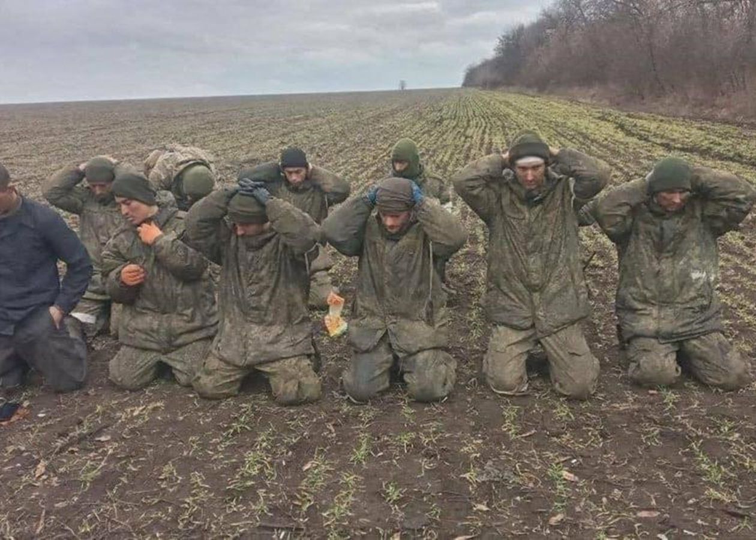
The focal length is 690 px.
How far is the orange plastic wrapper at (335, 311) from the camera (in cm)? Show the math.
Opposite edges: (331, 291), (336, 336)
True span ≈ 37.7 cm
Span in the image = √((336 - 331)² + (336 - 291)²) = 45 px
Depth = focal length · true span / span in the image = 690 · 37.7 / 45 = 578.1 cm
